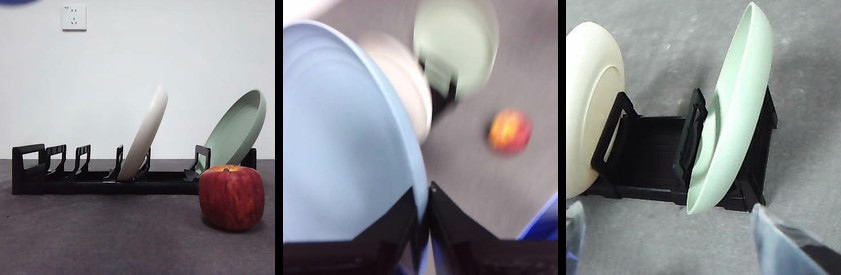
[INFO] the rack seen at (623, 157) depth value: 460 millimeters
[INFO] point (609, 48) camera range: 381 millimeters
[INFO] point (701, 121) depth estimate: 436 millimeters
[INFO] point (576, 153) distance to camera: 350 millimeters
